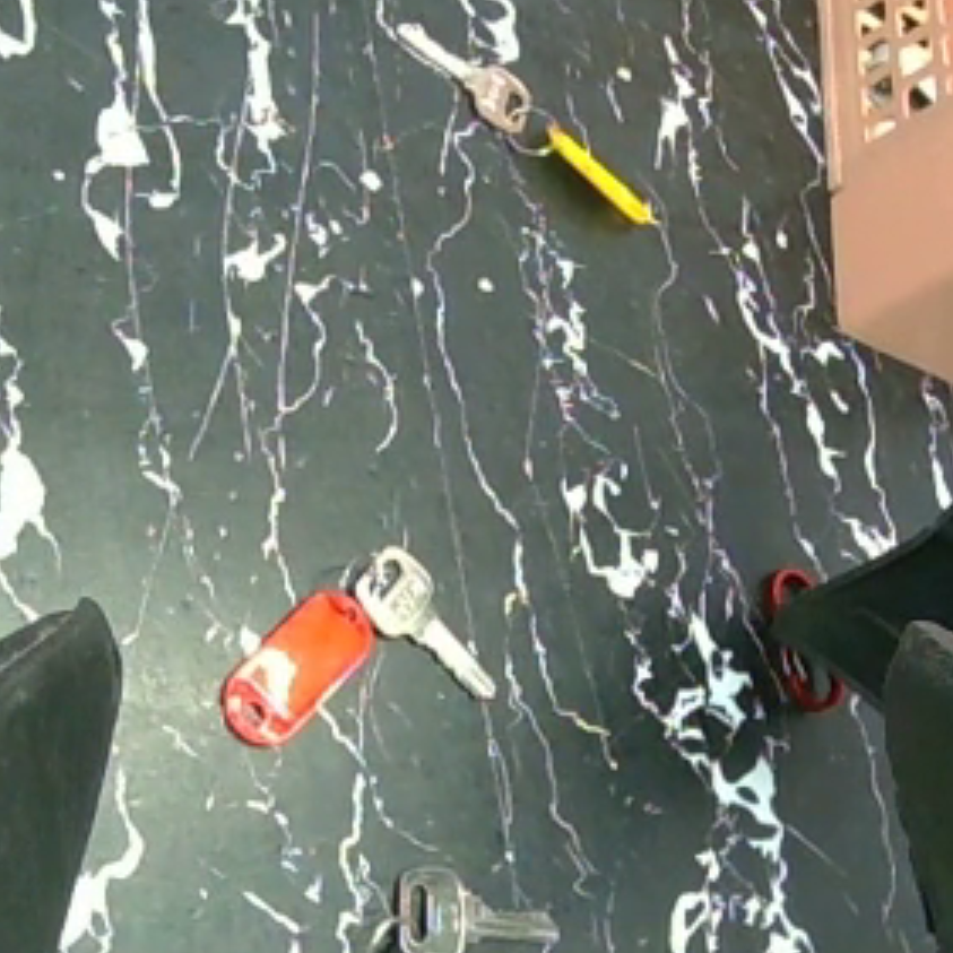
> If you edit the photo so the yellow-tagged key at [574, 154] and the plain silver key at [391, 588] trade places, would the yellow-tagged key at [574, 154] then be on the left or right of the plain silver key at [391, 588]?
left
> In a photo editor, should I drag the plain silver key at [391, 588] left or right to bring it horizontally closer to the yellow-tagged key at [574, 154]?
right
